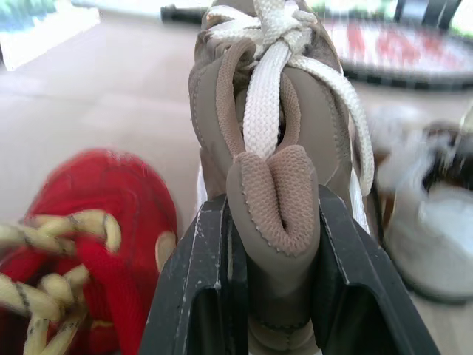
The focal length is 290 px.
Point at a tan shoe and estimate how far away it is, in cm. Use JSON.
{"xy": [270, 116], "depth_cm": 8.9}
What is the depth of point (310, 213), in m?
0.063
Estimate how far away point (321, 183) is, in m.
0.089
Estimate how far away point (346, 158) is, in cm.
9.5
